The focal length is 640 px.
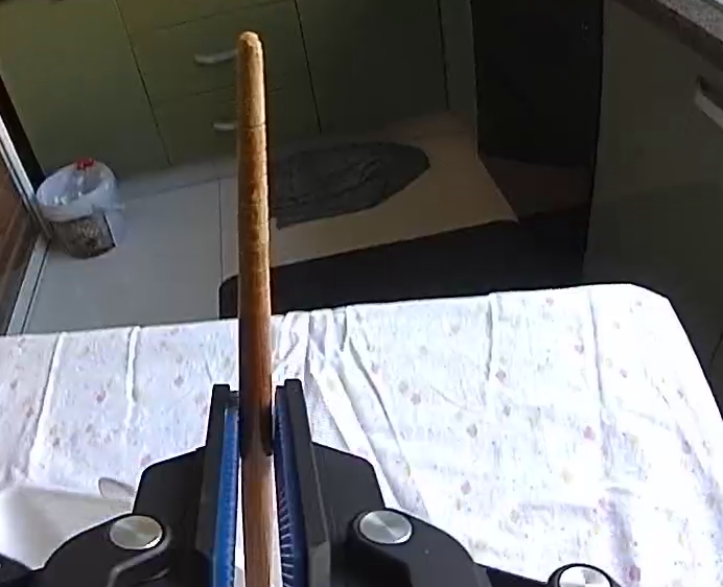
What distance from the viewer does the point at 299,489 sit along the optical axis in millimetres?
90

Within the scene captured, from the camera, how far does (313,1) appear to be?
5.376 feet

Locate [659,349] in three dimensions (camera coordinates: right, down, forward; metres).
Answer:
(0.216, 0.042, 0.428)

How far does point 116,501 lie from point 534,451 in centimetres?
26.3

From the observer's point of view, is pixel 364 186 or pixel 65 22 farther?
pixel 364 186

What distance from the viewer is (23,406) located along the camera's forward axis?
448 mm

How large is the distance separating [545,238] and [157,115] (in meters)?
1.158

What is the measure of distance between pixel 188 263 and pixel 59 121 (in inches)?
23.76

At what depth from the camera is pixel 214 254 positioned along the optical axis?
1.730 meters

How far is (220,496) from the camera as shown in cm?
9.0

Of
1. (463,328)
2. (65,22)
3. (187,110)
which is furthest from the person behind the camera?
(187,110)

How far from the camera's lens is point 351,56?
5.831 ft

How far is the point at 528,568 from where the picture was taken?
0.329 m

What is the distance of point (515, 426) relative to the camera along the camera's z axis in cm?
40.1

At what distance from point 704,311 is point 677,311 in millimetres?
76

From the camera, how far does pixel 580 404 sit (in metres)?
0.406

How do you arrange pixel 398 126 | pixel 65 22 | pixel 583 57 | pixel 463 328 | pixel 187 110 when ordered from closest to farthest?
pixel 463 328 → pixel 583 57 → pixel 65 22 → pixel 187 110 → pixel 398 126

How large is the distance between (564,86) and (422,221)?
0.679 metres

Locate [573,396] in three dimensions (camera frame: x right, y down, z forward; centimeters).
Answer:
(14.3, 6.9, 41.1)

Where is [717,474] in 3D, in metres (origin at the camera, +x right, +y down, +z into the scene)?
(0.227, 0.114, 0.349)

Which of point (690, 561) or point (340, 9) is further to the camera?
point (340, 9)

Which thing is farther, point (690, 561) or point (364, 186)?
point (364, 186)

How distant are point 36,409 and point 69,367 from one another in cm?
4.6
